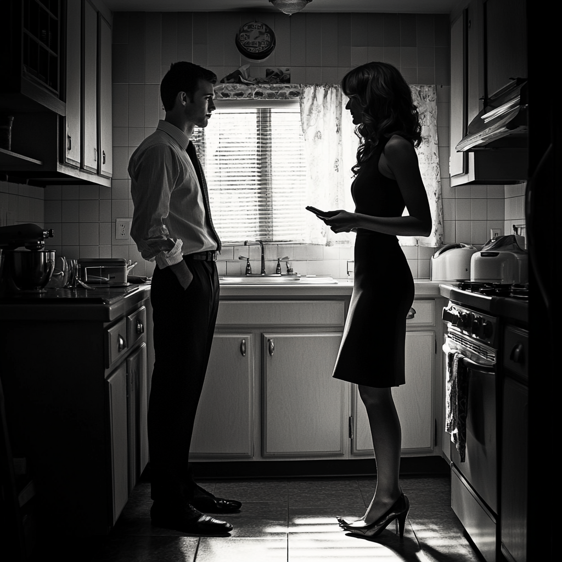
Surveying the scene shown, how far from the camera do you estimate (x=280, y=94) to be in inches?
136

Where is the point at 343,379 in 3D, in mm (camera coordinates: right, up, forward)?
(222, -351, 2191)

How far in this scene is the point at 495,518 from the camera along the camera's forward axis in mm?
1918

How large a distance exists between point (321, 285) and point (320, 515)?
39.5 inches

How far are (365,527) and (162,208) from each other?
4.52ft

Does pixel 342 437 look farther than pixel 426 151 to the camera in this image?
No

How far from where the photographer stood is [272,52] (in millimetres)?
3438

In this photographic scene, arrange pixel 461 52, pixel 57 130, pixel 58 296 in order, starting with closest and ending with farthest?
pixel 58 296, pixel 57 130, pixel 461 52

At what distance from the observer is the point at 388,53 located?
3.48 m

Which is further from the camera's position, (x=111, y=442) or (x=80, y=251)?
(x=80, y=251)

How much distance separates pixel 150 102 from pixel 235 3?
710 mm

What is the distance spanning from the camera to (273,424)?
290 centimetres

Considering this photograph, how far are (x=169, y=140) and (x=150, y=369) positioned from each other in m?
1.13

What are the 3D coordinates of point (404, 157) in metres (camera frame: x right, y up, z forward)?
(0.42, 0.42, 2.09)

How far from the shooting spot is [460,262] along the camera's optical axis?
10.5ft

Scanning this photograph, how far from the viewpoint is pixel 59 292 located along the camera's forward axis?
2252mm

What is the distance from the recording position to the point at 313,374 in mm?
2896

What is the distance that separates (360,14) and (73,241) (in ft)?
6.76

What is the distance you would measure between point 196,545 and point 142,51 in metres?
2.60

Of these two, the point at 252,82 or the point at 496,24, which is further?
the point at 252,82

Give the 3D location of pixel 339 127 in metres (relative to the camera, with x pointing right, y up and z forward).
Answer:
(0.33, 0.86, 3.44)

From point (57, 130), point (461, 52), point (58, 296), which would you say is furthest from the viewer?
point (461, 52)

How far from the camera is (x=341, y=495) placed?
2713mm
